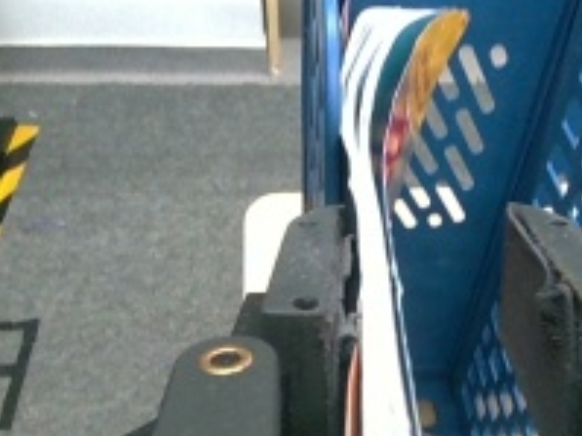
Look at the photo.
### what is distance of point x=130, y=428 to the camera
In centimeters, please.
~101 cm.

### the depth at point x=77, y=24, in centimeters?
~155 cm.

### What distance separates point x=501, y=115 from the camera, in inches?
~9 in.

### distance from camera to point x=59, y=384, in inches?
~42 in.

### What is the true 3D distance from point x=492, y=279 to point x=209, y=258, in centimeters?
~98 cm.

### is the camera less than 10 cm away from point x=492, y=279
No.

